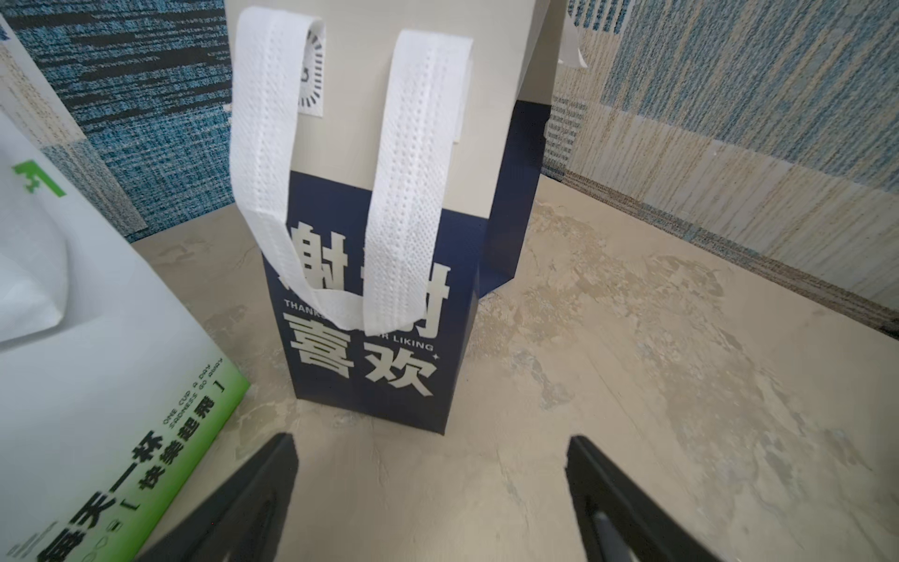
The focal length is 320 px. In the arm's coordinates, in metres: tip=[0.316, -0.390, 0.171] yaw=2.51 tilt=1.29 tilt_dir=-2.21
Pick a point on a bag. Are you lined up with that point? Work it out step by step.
Bag: pixel (372, 321)
Going straight down, the gripper lands at: (427, 547)
Gap right in the picture ≈ -0.027 m
Gap up in the picture ≈ 0.049 m
Picture right, in the arm's axes = (cos(yaw), sin(yaw)) = (cos(2.51), sin(2.51)) = (-0.807, 0.590)
Picture up, in the arm's axes = (-sin(yaw), cos(yaw)) = (-0.590, -0.807)
Move = gap right × picture right + gap up × picture up = -0.027 × (-0.807, 0.590) + 0.049 × (-0.590, -0.807) = (-0.007, -0.055) m
Target = tip + move = (0.316, -0.390) + (-0.007, -0.055) = (0.309, -0.445) m
Length of the move = √((-0.007)² + (-0.055)²) = 0.055 m
Lined up (within 0.02 m)? 0.055 ≥ 0.02, so no
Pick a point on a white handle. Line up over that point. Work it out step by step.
White handle: pixel (432, 57)
Going straight down, the gripper lands at: (427, 547)
Gap right in the picture ≈ -0.004 m
Gap up in the picture ≈ 0.080 m
Picture right, in the arm's axes = (cos(yaw), sin(yaw)) = (cos(2.51), sin(2.51)) = (-0.807, 0.590)
Picture up, in the arm's axes = (-sin(yaw), cos(yaw)) = (-0.590, -0.807)
Move = gap right × picture right + gap up × picture up = -0.004 × (-0.807, 0.590) + 0.080 × (-0.590, -0.807) = (-0.044, -0.067) m
Target = tip + move = (0.316, -0.390) + (-0.044, -0.067) = (0.272, -0.457) m
Length of the move = √((-0.044)² + (-0.067)²) = 0.080 m
Lined up before moving (within 0.02 m)? 0.080 ≥ 0.02, so no
